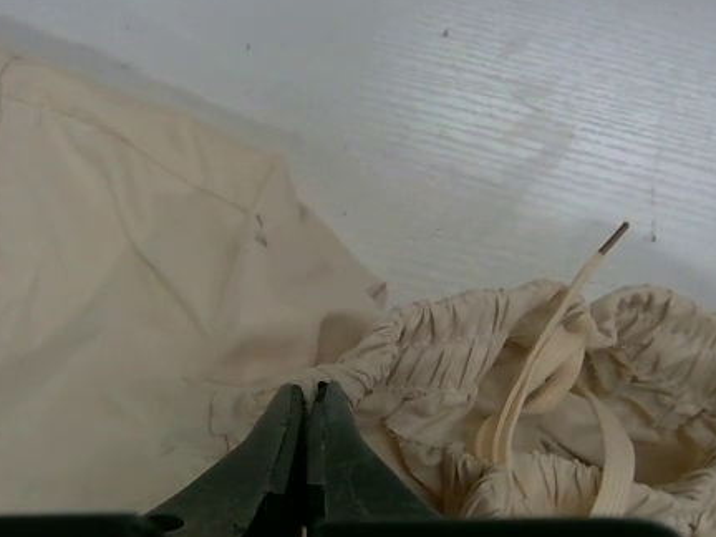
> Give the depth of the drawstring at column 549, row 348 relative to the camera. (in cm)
Roughly 22.7 centimeters from the viewpoint.
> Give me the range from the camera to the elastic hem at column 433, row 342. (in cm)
Looks like 21.6 centimeters.
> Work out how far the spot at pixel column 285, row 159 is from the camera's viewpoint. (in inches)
I'd estimate 11.4 inches.
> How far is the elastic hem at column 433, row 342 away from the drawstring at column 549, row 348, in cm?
The distance is about 4.3 centimeters.
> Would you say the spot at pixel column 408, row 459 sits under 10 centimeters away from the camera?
no
